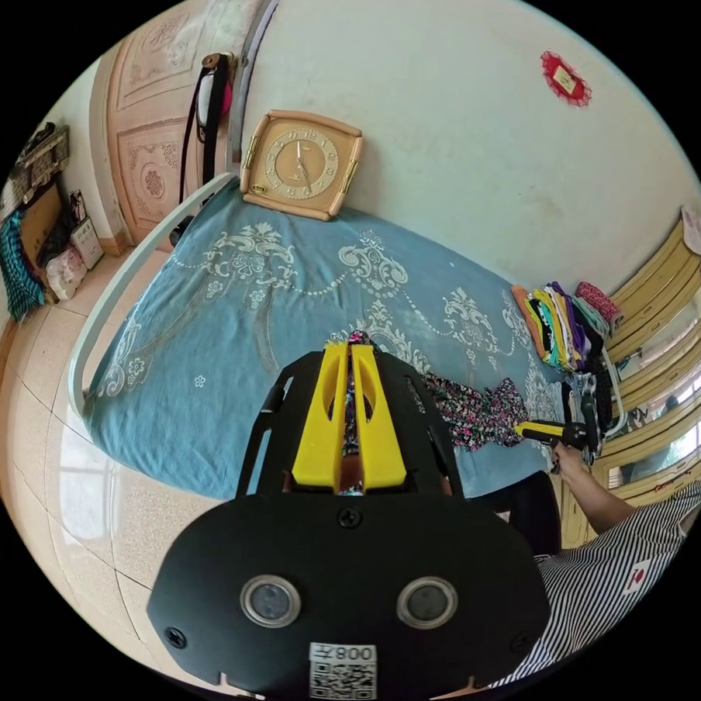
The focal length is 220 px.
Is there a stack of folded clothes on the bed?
Yes, a stack of folded clothes is on the bed.
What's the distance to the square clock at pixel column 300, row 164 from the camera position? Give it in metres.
Around 0.618 metres.
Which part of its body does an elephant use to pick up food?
An elephant picks up food with its trunk.
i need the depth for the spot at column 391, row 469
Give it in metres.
About 0.064 metres.
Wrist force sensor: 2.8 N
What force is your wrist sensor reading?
My wrist force sensor is reading 2.8 N.
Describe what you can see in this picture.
A black gripper with yellow fingers is held over a bed with a blue cover, where there are a floral garment, a pile of folded clothes and a clock, while a person on the right holds a similar gripper.
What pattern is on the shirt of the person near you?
The shirt has dark and white stripes.
